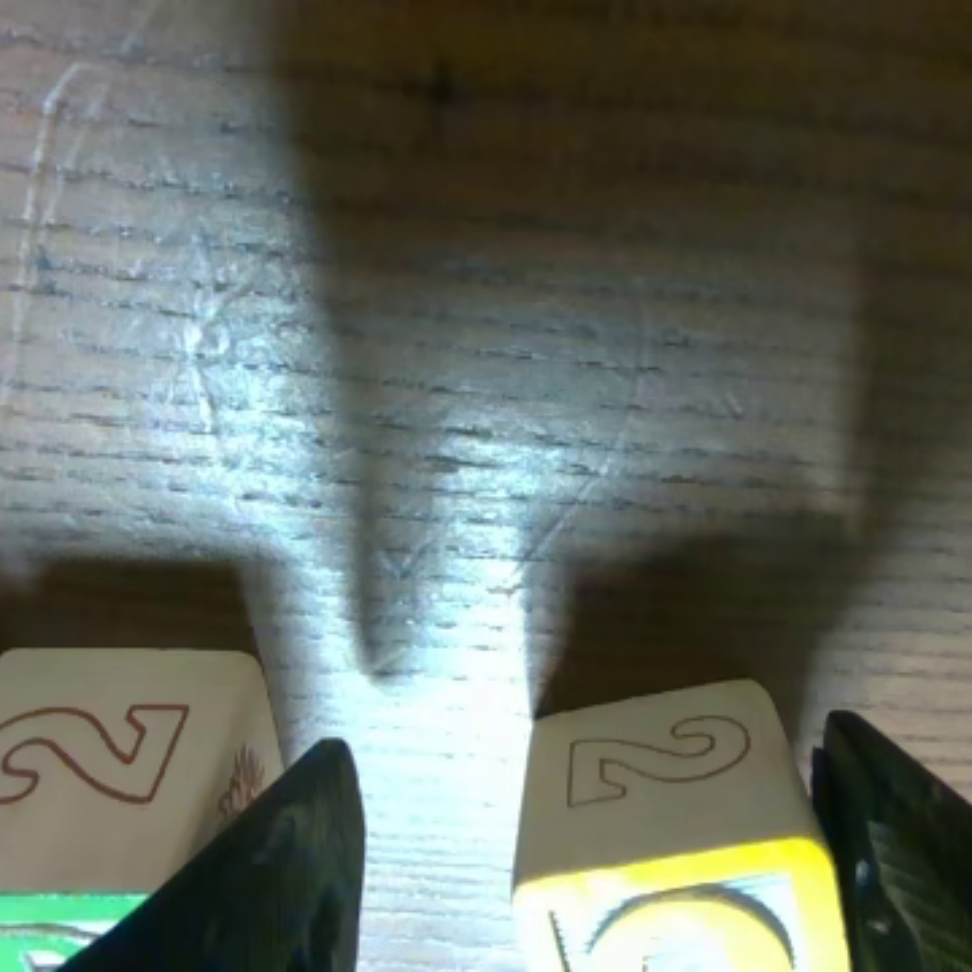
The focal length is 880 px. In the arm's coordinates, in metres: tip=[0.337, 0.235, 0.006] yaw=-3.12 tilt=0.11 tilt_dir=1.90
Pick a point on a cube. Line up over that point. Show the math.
Cube: at (673, 862)
Where the gripper would land: (564, 803)
Error right in the picture ≈ 0.011 m
Error up in the picture ≈ 0.001 m
Picture right, in the arm's axes = (cos(yaw), sin(yaw)) = (cos(-3.12), sin(-3.12)) = (-1.000, -0.022)
Picture up, in the arm's axes = (-sin(yaw), cos(yaw)) = (0.022, -1.000)
Move = error right × picture right + error up × picture up = 0.011 × (-1.000, -0.022) + 0.001 × (0.022, -1.000) = (-0.011, -0.001) m
Target = tip + move = (0.337, 0.235) + (-0.011, -0.001) = (0.326, 0.234) m
Length of the move = √((-0.011)² + (-0.001)²) = 0.011 m
Lined up to begin with (within 0.02 m)? 0.011 < 0.02, so yes
